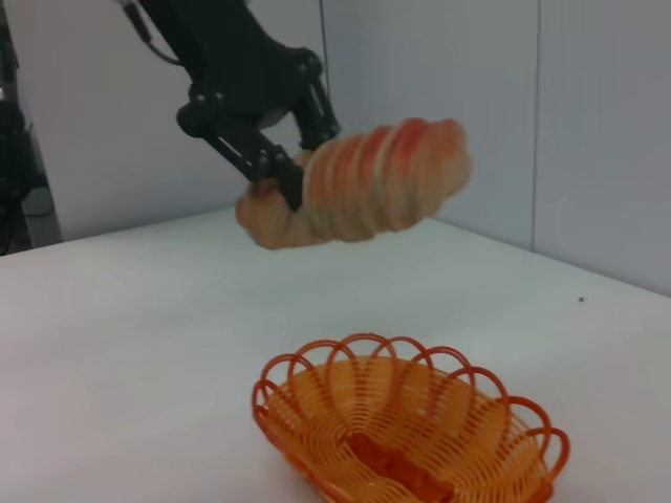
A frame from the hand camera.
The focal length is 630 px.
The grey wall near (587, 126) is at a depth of 58.0 cm.
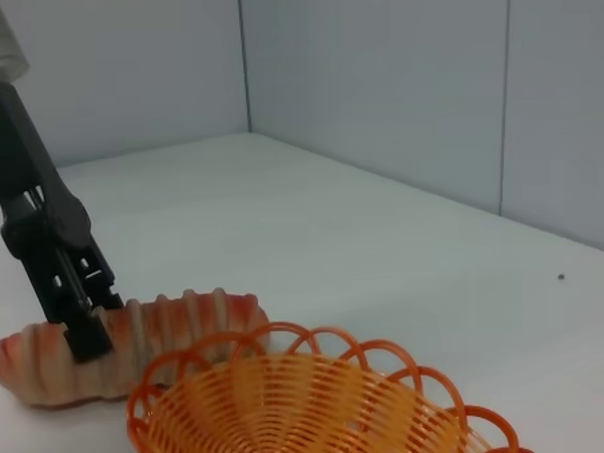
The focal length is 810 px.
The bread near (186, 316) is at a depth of 43.3 cm.
